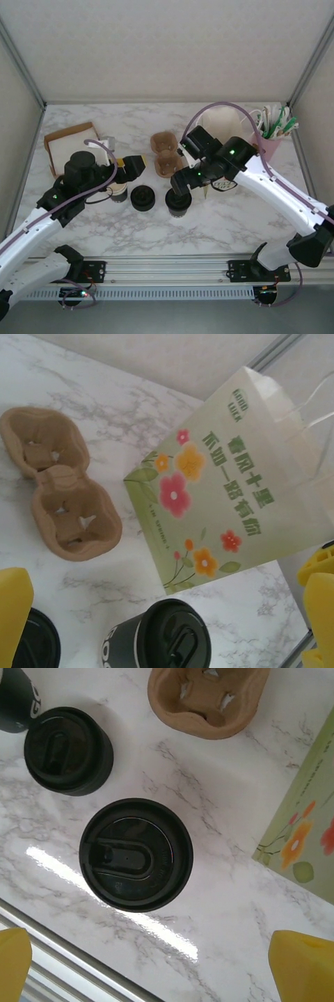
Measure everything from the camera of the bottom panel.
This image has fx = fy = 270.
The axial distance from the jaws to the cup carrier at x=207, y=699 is 26.0cm.
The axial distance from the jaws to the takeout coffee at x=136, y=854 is 10.3cm.
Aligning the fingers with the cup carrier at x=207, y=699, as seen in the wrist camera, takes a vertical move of 8.4cm up.
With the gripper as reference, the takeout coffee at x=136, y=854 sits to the left.
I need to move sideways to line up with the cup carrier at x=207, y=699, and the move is 6.1cm to the right.
